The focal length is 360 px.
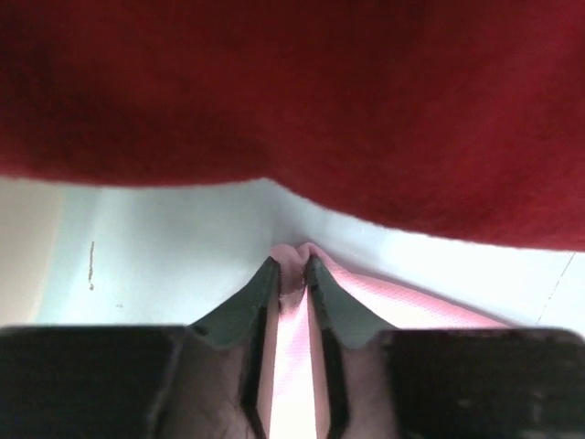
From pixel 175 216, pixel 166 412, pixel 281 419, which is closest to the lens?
pixel 166 412

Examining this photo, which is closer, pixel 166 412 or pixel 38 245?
pixel 166 412

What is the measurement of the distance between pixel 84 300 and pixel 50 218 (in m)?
0.041

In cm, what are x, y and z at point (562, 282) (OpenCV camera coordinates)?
(11.6, 2.9, 14.9)

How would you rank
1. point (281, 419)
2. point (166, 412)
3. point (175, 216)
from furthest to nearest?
point (281, 419), point (175, 216), point (166, 412)

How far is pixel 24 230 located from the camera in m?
0.144

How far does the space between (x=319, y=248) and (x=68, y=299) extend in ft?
0.379

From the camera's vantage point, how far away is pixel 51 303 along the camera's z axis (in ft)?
0.525

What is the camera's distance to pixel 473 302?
158 mm

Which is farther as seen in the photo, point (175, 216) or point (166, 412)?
point (175, 216)

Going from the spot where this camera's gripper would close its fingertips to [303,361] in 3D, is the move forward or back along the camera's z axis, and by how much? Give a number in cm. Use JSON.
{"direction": "forward", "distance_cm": 2.1}

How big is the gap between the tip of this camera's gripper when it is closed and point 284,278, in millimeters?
9

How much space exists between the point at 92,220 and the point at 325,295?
100 mm

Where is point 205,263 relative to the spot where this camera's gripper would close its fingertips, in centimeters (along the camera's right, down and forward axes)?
(-3.5, 0.2, 0.0)

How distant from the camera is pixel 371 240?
0.143 metres

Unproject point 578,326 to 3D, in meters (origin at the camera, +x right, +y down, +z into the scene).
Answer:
(0.133, 0.051, 0.161)

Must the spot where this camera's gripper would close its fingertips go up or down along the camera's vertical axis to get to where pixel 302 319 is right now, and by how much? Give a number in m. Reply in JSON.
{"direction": "down", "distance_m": 0.029}

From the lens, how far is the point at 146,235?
5.67 inches

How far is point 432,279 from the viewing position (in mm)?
153

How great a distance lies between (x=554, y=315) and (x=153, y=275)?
18.1 centimetres

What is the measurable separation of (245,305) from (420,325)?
10.0 centimetres

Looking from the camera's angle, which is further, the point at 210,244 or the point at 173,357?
the point at 210,244

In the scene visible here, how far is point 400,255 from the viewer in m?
0.147

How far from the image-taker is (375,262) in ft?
0.488

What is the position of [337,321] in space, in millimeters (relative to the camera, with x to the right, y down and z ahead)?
(10, 24, 81)

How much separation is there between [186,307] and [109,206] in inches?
2.20

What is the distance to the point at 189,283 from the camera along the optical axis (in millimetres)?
155
